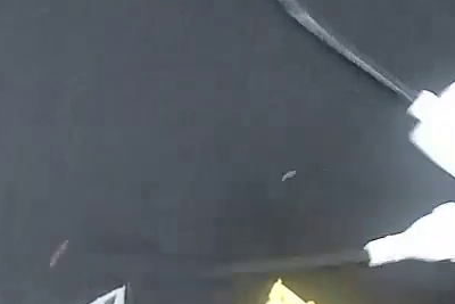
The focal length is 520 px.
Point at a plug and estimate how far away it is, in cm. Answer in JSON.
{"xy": [439, 236], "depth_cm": 20.9}
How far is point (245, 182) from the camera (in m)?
0.219
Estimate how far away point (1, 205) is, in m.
0.212
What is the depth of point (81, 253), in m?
0.210
